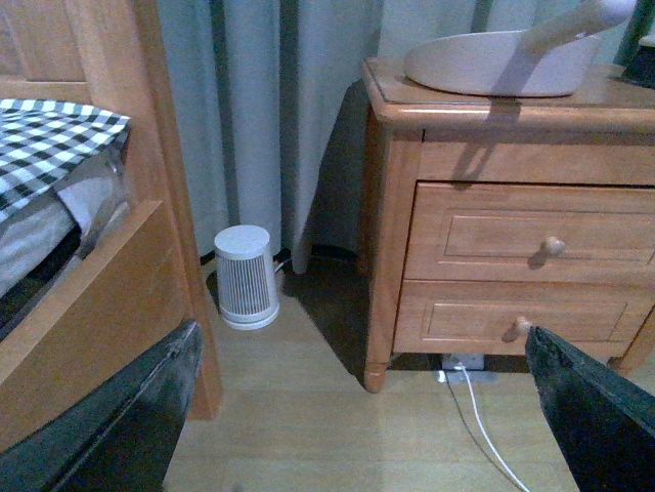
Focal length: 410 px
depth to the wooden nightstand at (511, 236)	51.7 cm
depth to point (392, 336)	63.9 cm
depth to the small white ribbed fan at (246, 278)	81.1 cm
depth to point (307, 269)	103.1 cm
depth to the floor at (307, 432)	66.5 cm
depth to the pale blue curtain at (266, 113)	76.3 cm
